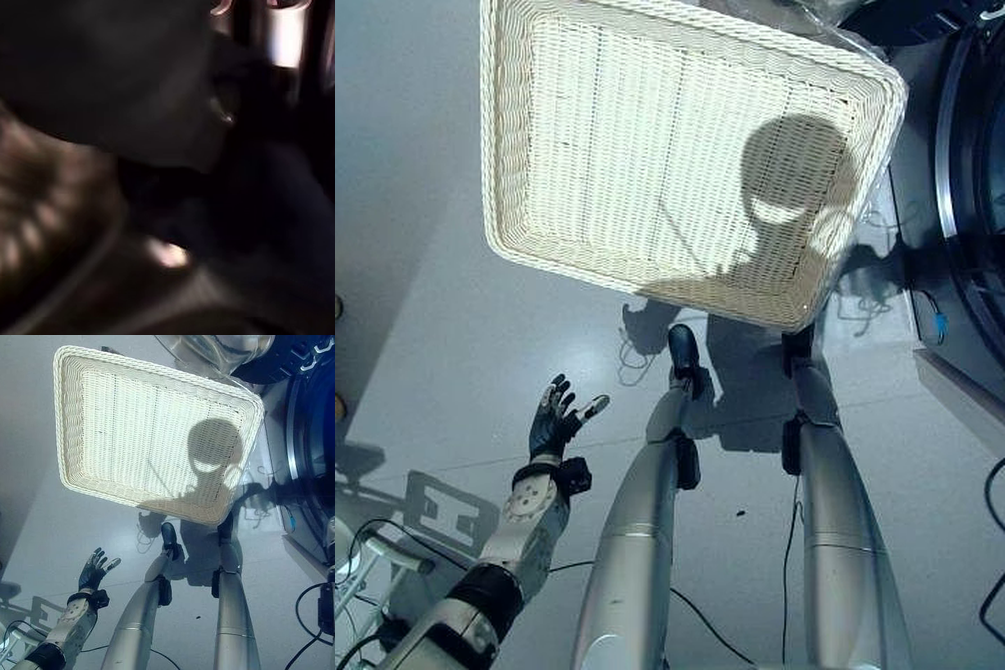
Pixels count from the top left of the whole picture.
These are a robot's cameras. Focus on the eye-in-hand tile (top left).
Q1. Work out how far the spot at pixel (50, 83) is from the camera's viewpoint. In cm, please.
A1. Estimated at 7.3cm.

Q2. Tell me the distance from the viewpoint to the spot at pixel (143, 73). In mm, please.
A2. Maybe 73mm.

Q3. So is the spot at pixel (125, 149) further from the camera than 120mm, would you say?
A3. no

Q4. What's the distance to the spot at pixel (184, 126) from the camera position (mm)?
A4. 89mm, roughly.

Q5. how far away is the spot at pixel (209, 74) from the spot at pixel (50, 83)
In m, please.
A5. It comes to 0.031m.

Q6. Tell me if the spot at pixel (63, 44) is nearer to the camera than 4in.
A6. yes

